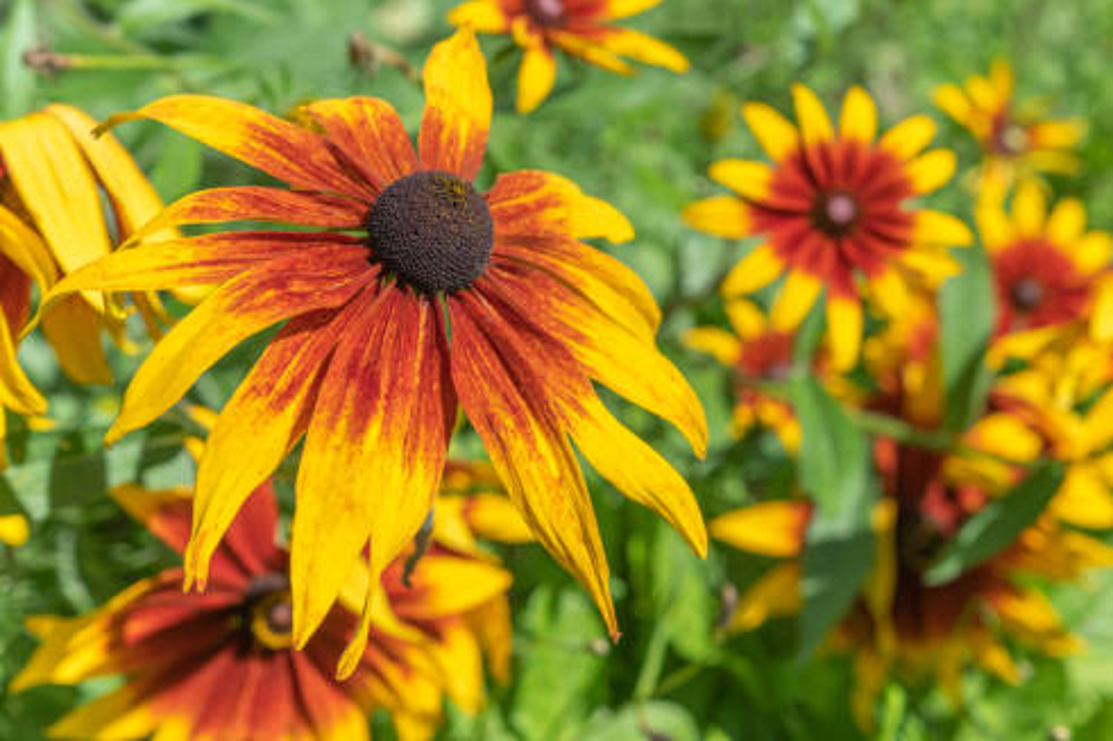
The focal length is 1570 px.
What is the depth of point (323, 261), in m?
0.228
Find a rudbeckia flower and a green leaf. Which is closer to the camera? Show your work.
Rudbeckia flower: pixel (404, 331), depth ≈ 22.8 cm
Green leaf: pixel (833, 508), depth ≈ 33.4 cm
Compare the depths: 22.8 < 33.4
Closer: rudbeckia flower
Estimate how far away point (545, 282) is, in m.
0.241
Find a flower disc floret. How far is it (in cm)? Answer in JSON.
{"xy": [431, 232], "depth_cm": 22.8}
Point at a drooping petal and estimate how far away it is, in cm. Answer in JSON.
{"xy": [527, 445], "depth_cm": 22.2}
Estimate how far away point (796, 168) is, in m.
0.352
